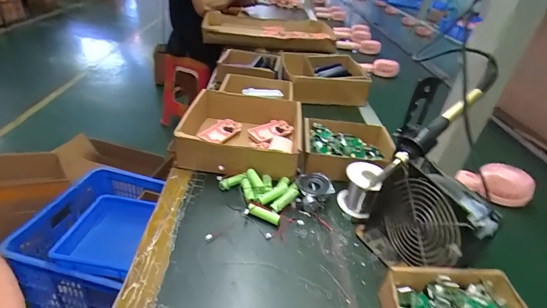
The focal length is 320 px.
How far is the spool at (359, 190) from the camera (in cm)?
50.5
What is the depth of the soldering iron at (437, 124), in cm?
36.3
